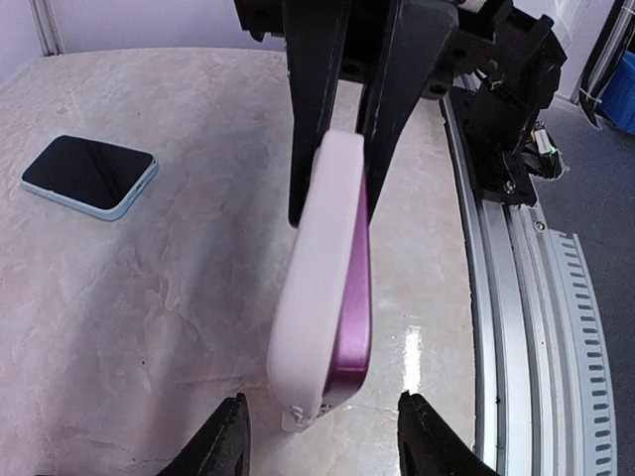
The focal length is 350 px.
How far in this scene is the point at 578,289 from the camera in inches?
9.66

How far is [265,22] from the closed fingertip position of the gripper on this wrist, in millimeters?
130

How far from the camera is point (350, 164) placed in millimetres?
85

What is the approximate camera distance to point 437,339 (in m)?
0.217

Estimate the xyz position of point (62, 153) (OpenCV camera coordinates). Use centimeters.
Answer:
(-25.7, -8.6, 27.9)

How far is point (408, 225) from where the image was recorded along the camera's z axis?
0.894 feet

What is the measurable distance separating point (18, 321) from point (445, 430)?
282mm

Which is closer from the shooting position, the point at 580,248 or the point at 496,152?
the point at 580,248

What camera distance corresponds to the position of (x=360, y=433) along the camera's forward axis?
0.587 ft

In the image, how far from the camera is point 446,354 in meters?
0.211

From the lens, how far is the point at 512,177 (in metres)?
0.300

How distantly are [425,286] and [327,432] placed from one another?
0.122 m

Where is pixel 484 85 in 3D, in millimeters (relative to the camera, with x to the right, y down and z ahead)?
(168, -154, 304)

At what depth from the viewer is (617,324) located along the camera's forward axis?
0.226m

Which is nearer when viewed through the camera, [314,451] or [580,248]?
[314,451]

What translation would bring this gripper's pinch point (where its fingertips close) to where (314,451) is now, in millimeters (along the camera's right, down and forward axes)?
(-4, 68, 77)

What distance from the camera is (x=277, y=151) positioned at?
0.313 meters

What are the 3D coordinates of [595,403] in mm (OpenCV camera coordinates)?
(210, 124, 186)

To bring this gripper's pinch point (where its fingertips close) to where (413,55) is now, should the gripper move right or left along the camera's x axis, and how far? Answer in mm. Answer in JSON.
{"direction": "right", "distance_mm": 26}

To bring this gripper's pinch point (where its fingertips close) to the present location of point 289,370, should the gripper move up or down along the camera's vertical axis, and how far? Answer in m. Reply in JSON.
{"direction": "up", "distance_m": 0.026}

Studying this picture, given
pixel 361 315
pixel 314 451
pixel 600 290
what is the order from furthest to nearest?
pixel 600 290 > pixel 314 451 > pixel 361 315

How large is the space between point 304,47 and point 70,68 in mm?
548

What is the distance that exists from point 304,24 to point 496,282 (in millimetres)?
231

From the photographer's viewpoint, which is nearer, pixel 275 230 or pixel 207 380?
pixel 207 380

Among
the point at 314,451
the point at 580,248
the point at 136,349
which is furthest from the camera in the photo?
the point at 580,248

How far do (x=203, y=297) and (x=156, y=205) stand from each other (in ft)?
0.313

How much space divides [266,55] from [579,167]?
1.449 feet
